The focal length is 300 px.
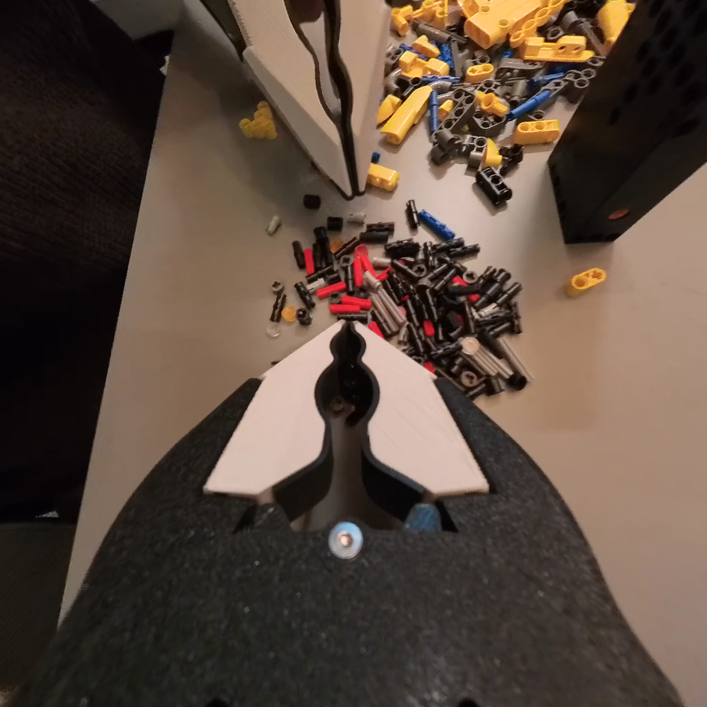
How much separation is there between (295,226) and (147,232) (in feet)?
0.319

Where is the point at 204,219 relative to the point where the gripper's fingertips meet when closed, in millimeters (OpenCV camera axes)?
(-94, -70, 34)

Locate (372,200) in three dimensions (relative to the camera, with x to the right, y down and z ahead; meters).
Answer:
(0.011, -0.091, 0.176)

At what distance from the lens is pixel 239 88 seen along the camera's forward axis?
0.702 ft

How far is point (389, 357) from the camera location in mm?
107

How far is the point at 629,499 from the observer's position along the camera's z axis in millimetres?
122

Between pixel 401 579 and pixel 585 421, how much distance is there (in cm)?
12.7

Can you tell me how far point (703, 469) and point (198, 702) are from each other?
184 millimetres

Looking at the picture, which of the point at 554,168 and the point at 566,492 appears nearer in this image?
the point at 566,492

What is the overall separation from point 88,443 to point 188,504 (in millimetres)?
223

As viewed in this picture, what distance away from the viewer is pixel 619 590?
0.115 metres

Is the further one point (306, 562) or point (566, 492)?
point (566, 492)

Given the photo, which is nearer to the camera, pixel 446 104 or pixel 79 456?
pixel 446 104

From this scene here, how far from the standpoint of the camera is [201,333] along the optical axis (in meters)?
0.166

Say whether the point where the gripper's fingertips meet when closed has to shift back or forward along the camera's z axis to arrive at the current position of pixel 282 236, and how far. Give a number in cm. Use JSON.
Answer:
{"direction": "forward", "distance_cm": 2.4}

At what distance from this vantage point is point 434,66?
0.188 metres

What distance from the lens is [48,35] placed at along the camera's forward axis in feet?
0.573

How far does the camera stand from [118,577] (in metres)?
0.051

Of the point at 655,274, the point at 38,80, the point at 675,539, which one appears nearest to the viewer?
the point at 675,539

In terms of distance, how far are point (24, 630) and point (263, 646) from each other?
0.286 m

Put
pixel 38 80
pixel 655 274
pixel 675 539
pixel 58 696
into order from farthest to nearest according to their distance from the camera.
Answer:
pixel 38 80, pixel 655 274, pixel 675 539, pixel 58 696

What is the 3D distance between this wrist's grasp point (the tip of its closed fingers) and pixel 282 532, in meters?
0.110

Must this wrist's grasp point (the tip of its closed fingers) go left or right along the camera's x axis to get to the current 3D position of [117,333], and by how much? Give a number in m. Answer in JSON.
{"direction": "left", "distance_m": 0.137}

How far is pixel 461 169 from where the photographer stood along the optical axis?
0.174 meters

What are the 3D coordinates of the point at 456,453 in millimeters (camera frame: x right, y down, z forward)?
(25, 24, 72)

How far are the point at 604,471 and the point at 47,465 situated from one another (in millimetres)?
336

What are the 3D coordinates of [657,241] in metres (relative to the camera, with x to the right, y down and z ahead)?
(0.153, -0.057, 0.149)
